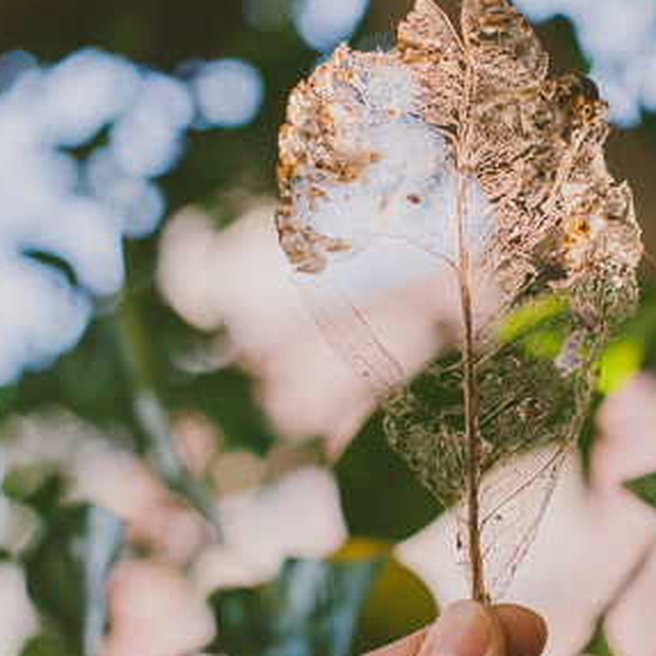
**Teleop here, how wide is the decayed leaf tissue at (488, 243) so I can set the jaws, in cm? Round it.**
8

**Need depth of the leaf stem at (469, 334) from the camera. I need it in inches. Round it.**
10

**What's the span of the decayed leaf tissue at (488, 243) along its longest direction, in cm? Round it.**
14

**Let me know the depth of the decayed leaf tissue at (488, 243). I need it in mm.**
254

